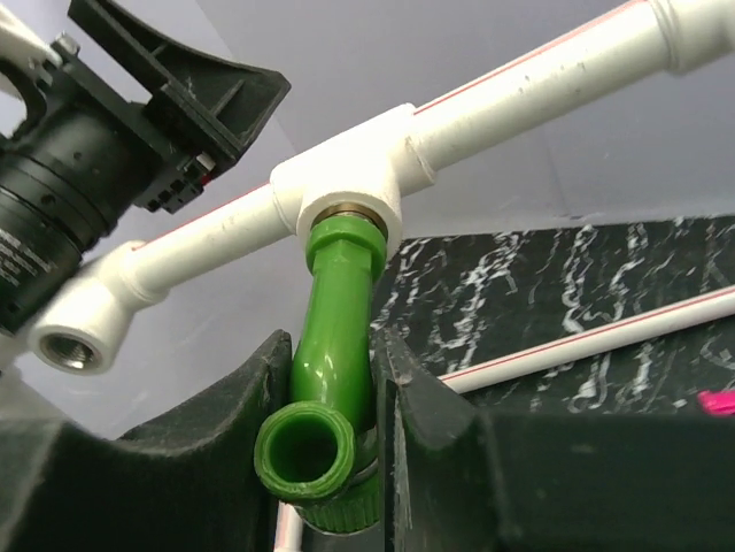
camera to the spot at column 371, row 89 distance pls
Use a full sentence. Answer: Along the camera's viewing axis, the spot at column 371, row 89 is 68 cm out.
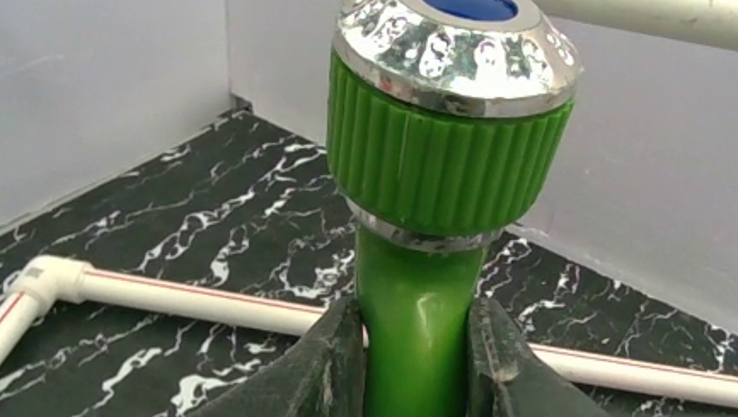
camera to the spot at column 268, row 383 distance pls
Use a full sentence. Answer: Along the camera's viewing axis, the spot at column 268, row 383 is 10 cm out.
